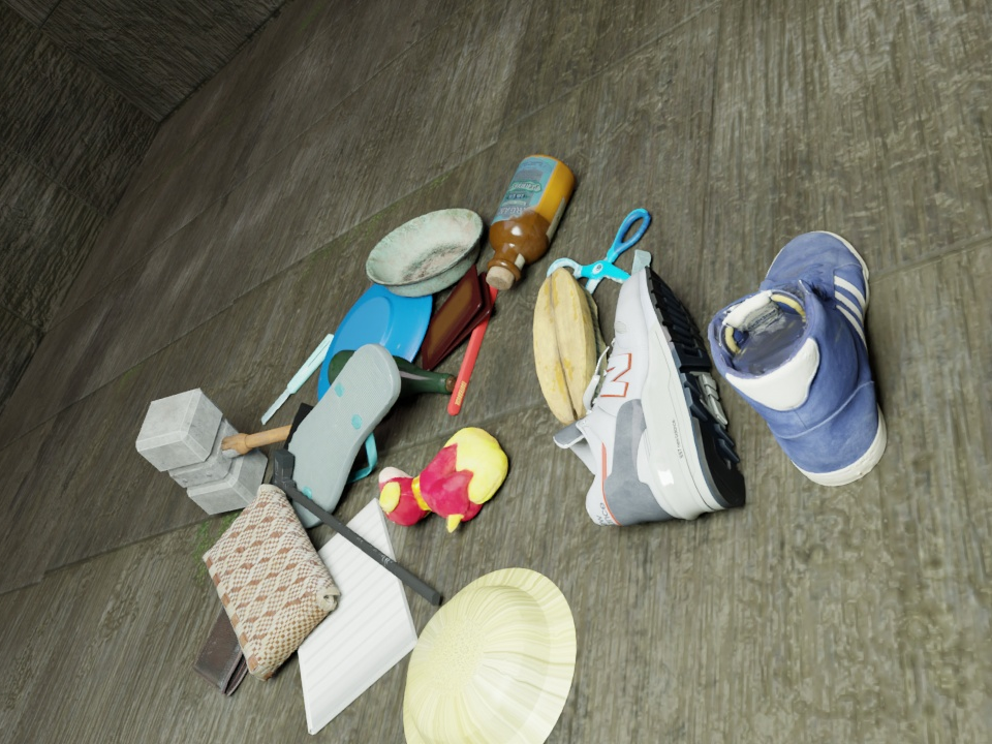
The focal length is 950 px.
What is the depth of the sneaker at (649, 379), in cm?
75.6
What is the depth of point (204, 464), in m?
1.136
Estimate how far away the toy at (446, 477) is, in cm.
91.0
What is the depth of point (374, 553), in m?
0.974
